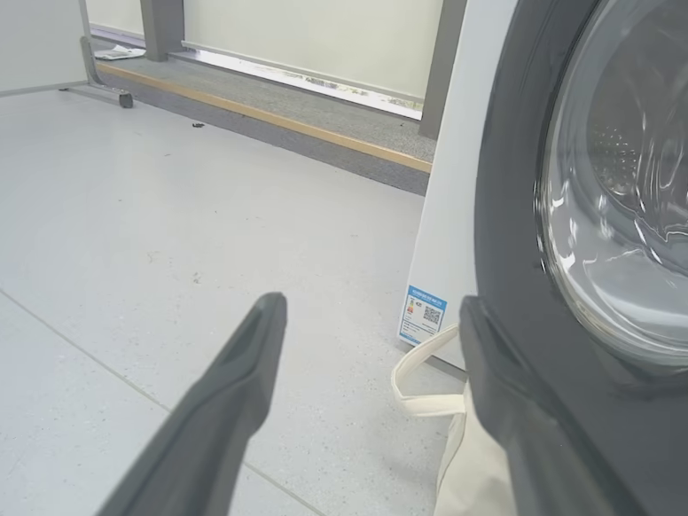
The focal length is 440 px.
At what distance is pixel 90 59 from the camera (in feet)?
5.219

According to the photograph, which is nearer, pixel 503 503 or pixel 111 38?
pixel 503 503

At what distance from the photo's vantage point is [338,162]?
1.522 m

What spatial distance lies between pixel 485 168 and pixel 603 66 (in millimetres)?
157

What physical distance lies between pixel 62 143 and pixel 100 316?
88.6 cm

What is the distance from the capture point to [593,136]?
0.460 metres

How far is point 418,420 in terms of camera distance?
0.643 metres

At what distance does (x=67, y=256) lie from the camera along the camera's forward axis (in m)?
0.908

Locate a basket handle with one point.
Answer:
[422,394]

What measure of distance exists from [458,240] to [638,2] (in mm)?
329

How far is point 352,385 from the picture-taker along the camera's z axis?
27.30 inches

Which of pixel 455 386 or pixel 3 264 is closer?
pixel 455 386

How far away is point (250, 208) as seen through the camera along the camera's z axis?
1168 millimetres

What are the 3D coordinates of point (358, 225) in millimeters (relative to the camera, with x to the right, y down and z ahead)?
(37, -85, 1154)

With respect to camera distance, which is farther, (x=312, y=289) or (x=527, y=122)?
(x=312, y=289)

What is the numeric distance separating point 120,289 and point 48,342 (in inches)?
6.15

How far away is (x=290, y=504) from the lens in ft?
1.749

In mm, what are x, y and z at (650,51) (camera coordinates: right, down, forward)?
(303, -205, 402)
